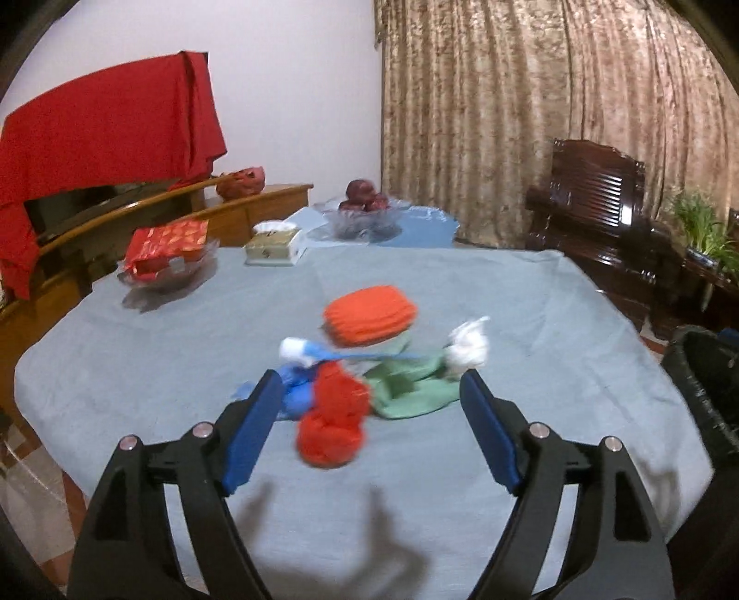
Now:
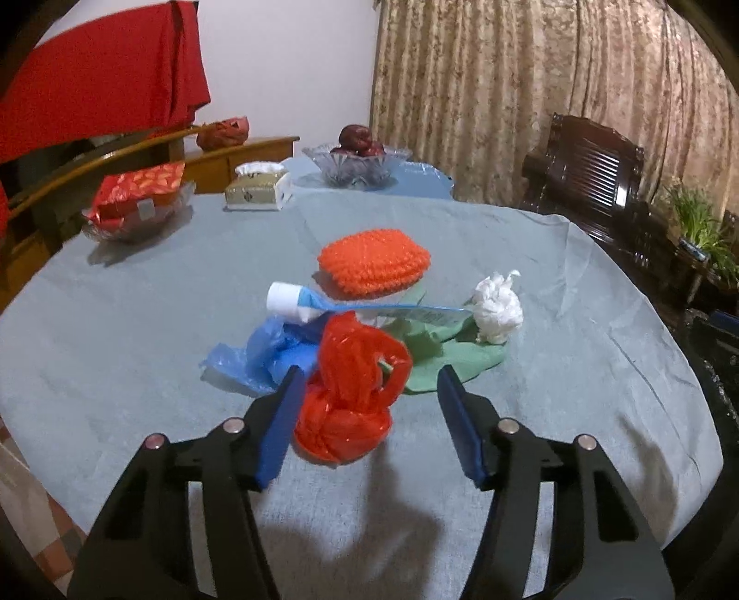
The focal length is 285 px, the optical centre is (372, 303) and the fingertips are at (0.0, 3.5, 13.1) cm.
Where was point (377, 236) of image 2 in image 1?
[372, 293]
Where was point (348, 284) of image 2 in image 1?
[346, 335]
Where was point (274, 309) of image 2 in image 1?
[286, 357]
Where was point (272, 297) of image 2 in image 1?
[284, 349]
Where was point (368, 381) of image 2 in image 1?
[342, 407]
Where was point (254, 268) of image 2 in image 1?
[272, 319]
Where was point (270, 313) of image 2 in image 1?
[283, 360]
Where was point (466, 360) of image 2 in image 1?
[436, 394]
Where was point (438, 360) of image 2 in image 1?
[412, 394]
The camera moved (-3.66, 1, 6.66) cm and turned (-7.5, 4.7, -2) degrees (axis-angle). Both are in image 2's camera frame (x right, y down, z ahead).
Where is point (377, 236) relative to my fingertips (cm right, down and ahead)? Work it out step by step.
In image 1: (372, 293)
Lens distortion: small
Without the rotation = (372, 293) rotated by (7.5, -4.7, 2) degrees = (349, 255)
Parallax in x = 349 - 377 = -28 px
Pixels from centre = 349 - 372 = -23 px
Depth = (focal length · move right - pixels from centre · move ahead) / parallax = (285 · (-3.66) - (-23) · 6.66) / (-28) = (-1043.1 - (-153.18)) / (-28) = -889.92 / (-28) = 31.8 cm
Right of the camera ≈ 0.5 cm
Down from the camera ≈ -7.6 cm
Offset = (right, down, depth) - fingertips = (0.5, -7.6, 31.8) - (0.0, 3.5, 13.1) = (0.5, -11.1, 18.7) cm
Between the fingers? no
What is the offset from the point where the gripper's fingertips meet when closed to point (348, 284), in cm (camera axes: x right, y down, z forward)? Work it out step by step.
In image 1: (346, 335)
Lens distortion: small
Without the rotation = (346, 335) rotated by (7.5, -4.7, 2) degrees = (322, 296)
Parallax in x = 322 - 348 = -26 px
Pixels from centre = 322 - 372 = -50 px
Depth = (focal length · move right - pixels from centre · move ahead) / parallax = (285 · (-3.66) - (-50) · 6.66) / (-26) = (-1043.1 - (-333)) / (-26) = -710.1 / (-26) = 27.3 cm
Right of the camera = (x - centre x) · depth / focal length = (348 - 372) · 27.3 / 285 = -2.3 cm
Down from the camera = (y - centre y) · depth / focal length = (284 - 303) · 27.3 / 285 = -1.8 cm
Offset = (right, down, depth) - fingertips = (-2.3, -1.8, 27.3) - (0.0, 3.5, 13.1) = (-2.3, -5.3, 14.2) cm
Between the fingers? no
